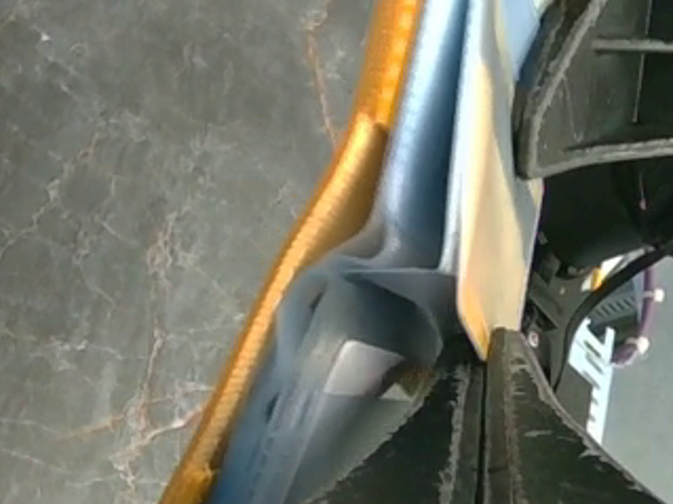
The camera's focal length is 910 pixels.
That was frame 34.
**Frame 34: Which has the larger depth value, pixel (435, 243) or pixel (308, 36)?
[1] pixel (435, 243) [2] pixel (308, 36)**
2

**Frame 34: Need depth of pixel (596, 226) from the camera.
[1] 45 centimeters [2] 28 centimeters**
1

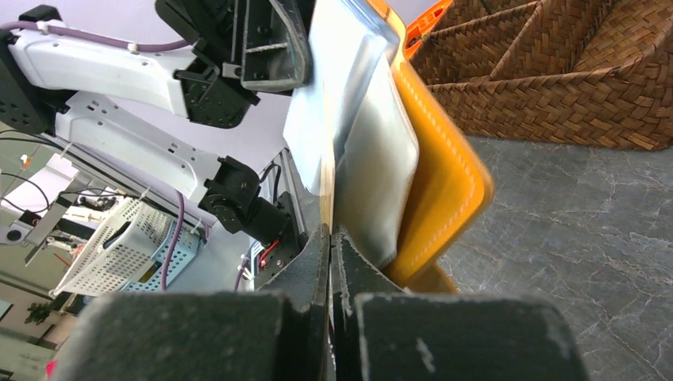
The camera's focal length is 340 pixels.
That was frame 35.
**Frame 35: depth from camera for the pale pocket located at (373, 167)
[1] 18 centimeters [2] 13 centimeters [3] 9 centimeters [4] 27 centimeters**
2

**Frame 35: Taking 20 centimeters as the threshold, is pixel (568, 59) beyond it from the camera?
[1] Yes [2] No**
1

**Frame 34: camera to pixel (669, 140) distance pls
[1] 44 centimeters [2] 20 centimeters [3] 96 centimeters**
2

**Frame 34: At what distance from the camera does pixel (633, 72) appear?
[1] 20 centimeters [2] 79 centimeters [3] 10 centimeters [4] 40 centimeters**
1

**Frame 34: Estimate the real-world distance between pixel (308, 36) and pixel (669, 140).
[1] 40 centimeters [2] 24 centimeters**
2

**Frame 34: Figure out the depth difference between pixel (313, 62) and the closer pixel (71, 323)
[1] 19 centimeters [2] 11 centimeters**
2

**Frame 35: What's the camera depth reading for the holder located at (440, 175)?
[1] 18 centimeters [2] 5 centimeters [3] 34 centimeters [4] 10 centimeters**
4

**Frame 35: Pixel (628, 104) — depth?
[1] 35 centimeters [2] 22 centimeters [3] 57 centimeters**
2

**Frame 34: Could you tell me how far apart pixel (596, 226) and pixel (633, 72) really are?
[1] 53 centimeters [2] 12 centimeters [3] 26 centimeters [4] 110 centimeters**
3

